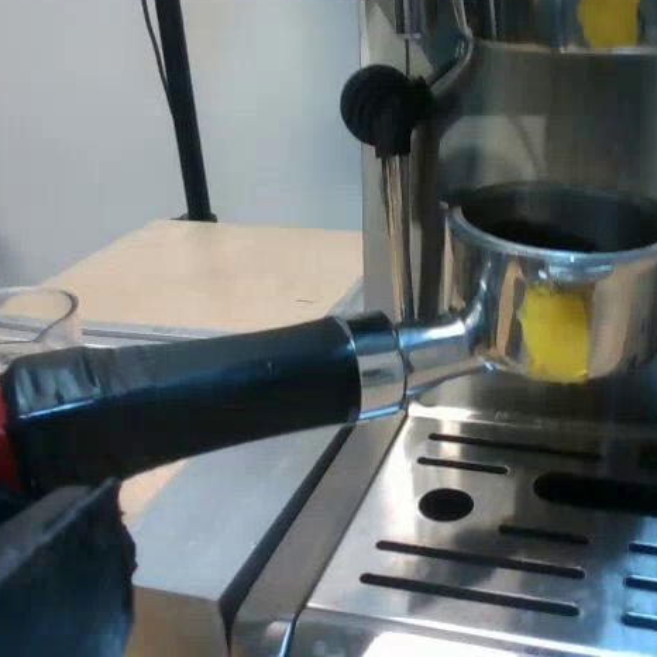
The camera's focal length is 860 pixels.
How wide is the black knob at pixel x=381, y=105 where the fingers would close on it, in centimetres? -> 2.8 centimetres
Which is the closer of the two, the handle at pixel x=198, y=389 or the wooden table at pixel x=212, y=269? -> the handle
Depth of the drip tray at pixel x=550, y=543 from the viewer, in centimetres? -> 27.8 centimetres
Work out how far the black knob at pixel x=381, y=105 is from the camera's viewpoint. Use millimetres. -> 292 millimetres
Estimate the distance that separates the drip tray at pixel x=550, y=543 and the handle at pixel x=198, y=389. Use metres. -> 0.139 metres
